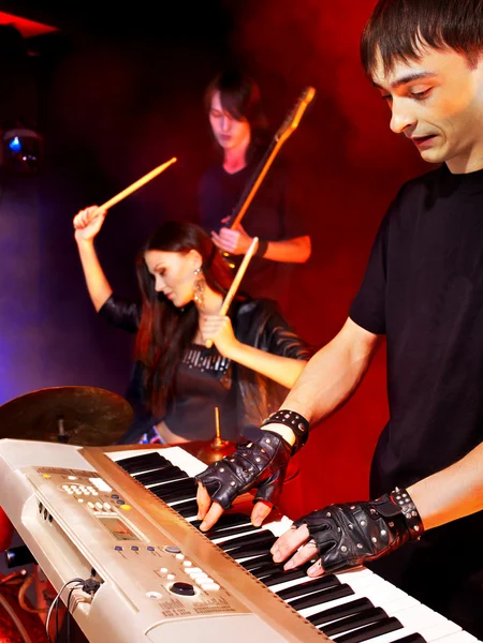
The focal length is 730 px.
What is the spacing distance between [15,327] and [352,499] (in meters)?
2.41

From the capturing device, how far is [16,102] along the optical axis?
14.2ft

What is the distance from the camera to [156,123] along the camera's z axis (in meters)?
4.17

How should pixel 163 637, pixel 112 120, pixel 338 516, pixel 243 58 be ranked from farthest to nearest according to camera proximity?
pixel 112 120 → pixel 243 58 → pixel 338 516 → pixel 163 637

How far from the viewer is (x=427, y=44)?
4.46 ft

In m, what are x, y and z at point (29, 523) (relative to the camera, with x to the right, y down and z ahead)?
(-0.43, 0.42, 1.49)

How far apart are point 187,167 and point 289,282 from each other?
105 centimetres

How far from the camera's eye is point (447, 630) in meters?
1.08

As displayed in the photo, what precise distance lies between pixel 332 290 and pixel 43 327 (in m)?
2.15

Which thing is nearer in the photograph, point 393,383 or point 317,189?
point 393,383

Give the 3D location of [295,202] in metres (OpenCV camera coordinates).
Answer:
(0.25, -0.54, 3.31)

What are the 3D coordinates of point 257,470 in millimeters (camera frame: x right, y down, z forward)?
(31, 303, 1470)

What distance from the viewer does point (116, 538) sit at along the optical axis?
130 cm

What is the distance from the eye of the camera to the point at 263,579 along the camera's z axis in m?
1.25

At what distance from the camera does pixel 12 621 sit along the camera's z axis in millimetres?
2023

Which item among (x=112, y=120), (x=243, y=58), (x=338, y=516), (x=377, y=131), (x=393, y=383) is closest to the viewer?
(x=338, y=516)

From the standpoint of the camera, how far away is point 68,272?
4555mm

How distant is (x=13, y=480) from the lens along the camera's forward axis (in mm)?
1650

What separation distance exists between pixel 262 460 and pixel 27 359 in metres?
3.42

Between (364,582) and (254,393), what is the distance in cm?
208

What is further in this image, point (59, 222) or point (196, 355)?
point (59, 222)

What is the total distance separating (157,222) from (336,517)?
3.20m

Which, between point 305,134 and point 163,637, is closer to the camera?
point 163,637
